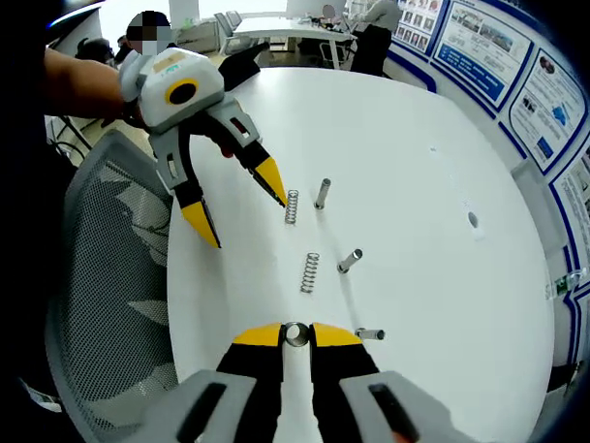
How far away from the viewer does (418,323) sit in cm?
23.1

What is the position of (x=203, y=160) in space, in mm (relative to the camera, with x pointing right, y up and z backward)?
(-170, 115, -345)

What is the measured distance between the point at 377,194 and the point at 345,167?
0.076 meters

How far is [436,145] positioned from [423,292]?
16.49 inches

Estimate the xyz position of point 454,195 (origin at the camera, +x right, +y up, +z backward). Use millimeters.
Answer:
(362, 63, -359)

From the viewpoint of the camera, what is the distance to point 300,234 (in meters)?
0.286

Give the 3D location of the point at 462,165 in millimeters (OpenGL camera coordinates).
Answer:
(477, 166, -424)

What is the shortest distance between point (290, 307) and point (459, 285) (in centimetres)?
29.6

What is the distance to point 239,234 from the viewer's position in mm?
279

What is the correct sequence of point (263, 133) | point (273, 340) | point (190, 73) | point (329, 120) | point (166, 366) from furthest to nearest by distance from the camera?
point (329, 120) → point (263, 133) → point (166, 366) → point (190, 73) → point (273, 340)

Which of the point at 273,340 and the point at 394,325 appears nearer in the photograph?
the point at 273,340

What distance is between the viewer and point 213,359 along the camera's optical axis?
0.196 meters

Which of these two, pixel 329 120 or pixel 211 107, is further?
pixel 329 120

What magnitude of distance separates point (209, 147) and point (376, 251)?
0.353m

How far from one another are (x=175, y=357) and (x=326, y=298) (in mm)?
217

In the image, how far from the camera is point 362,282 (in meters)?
0.258

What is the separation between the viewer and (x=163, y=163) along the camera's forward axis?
15.5cm

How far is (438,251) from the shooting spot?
28.9cm

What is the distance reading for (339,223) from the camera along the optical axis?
11.77 inches

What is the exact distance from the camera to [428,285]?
259 millimetres

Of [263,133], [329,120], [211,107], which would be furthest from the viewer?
[329,120]

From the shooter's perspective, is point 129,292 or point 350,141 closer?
point 129,292

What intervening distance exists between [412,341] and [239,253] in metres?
0.275
